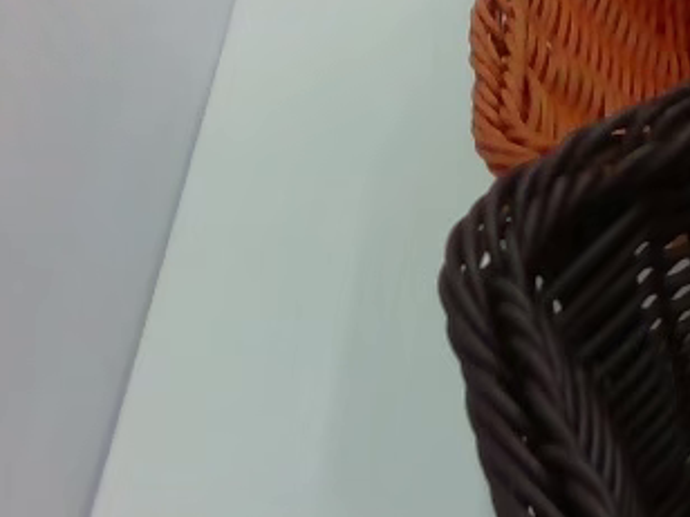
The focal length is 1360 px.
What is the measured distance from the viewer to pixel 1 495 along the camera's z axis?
18.89 inches

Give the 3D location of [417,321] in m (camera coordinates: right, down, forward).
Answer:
(0.026, 0.023, 0.494)

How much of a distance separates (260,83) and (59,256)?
15.4 centimetres

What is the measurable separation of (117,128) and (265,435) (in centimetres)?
15.3

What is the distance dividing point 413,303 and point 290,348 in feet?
0.18

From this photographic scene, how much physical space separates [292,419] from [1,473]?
10.3cm

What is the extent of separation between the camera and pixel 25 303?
505 mm

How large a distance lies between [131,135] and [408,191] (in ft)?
0.41

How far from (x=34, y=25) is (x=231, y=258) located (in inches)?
4.79

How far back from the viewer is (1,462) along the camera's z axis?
1.582ft

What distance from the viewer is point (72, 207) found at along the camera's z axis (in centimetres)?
53.7

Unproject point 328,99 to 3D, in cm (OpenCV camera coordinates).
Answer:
(-0.7, -7.0, 60.4)

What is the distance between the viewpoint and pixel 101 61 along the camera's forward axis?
1.859 feet

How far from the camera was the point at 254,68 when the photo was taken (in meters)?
0.65

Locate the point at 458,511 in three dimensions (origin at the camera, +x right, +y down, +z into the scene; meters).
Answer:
(0.036, 0.082, 0.436)

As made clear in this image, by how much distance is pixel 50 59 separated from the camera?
21.05 inches

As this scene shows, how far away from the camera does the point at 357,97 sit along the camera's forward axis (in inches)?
23.30

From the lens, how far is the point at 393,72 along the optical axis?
1.926 feet
